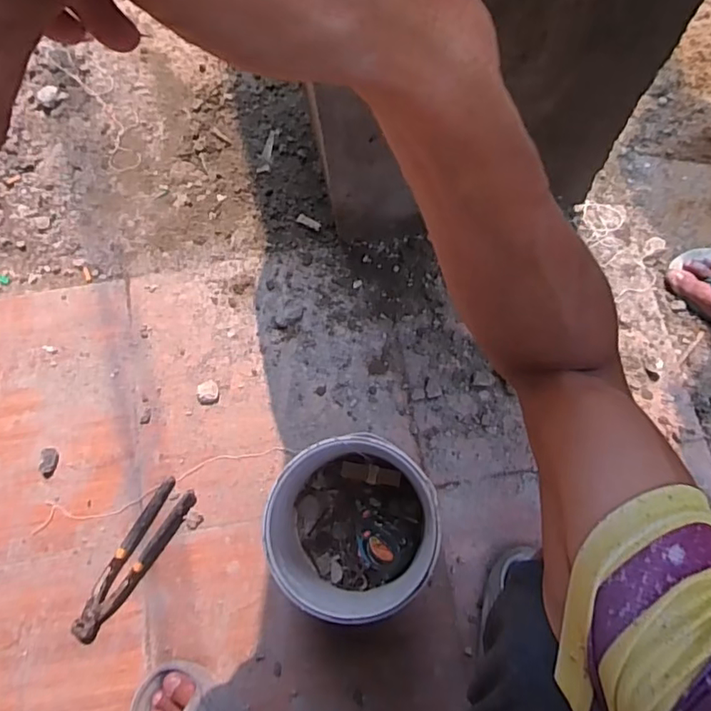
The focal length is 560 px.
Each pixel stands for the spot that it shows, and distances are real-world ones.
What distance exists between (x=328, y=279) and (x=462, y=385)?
26.2cm

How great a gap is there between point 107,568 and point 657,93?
1194 millimetres

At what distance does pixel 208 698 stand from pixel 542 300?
2.115 ft

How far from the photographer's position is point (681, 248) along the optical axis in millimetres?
888

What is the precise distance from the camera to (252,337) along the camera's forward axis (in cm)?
84.3

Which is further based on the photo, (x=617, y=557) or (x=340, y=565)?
(x=340, y=565)

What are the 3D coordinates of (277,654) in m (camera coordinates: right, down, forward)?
(-0.100, 0.384, 0.713)

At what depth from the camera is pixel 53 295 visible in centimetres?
87.7

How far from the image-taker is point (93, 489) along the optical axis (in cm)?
78.5

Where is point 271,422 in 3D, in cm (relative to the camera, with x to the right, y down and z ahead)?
(-12.2, 9.7, 80.6)

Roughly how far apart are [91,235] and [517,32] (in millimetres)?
688

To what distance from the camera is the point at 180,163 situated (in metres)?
0.899

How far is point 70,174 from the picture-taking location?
2.910ft

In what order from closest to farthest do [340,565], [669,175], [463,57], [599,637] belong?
[463,57] < [599,637] < [340,565] < [669,175]

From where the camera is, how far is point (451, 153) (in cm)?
18.4

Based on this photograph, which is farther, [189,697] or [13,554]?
[13,554]

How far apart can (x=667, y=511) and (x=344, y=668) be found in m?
0.577

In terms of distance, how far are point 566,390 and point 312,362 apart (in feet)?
1.769

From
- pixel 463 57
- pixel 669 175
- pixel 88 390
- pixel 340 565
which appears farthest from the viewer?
pixel 669 175

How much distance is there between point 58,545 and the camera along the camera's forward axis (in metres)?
0.766

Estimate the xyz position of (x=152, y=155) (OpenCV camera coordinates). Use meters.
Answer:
(-0.327, -0.321, 0.893)

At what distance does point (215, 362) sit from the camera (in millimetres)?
835

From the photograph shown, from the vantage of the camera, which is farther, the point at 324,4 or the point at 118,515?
the point at 118,515
